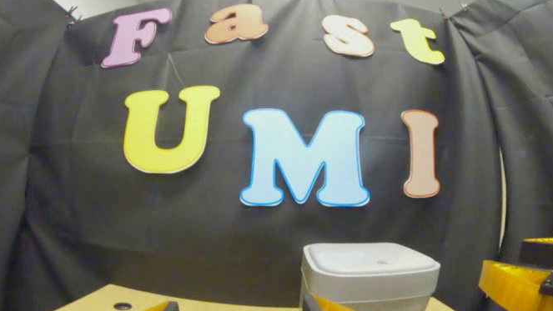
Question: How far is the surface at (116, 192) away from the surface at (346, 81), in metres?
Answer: Roughly 0.920 m.

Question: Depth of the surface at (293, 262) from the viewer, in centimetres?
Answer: Roughly 78.2 cm.

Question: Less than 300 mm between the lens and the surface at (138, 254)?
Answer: No.

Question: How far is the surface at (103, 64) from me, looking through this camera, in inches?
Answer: Roughly 35.1 in.

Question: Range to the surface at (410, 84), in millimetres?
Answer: Roughly 927 mm.

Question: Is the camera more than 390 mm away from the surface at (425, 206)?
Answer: Yes.

